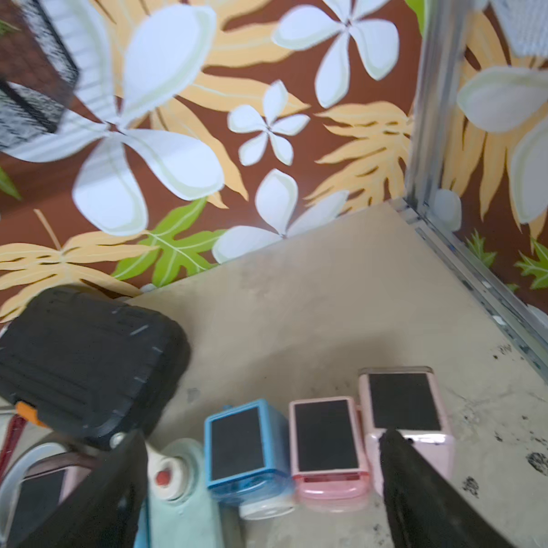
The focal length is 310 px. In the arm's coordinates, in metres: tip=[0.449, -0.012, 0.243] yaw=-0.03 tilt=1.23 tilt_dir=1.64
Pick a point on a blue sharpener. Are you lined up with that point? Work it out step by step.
Blue sharpener: at (245, 432)
Going straight down, the gripper lands at: (328, 535)
Gap right in the picture ≈ -0.049 m
Gap up in the picture ≈ 0.051 m
Picture right, in the arm's axes = (cos(yaw), sin(yaw)) = (cos(-0.03), sin(-0.03)) = (1.000, -0.030)
Picture up, in the arm's axes = (-sin(yaw), cos(yaw)) = (0.030, 1.000)
Move = gap right * picture right + gap up * picture up = -0.049 * (1.000, -0.030) + 0.051 * (0.030, 1.000) = (-0.047, 0.052) m
Target = tip + move = (0.449, -0.012) + (-0.047, 0.052) = (0.402, 0.040) m
Length of the move = sqrt((-0.047)^2 + 0.052^2) = 0.070 m
Lined up (within 0.02 m)? 0.070 >= 0.02, so no
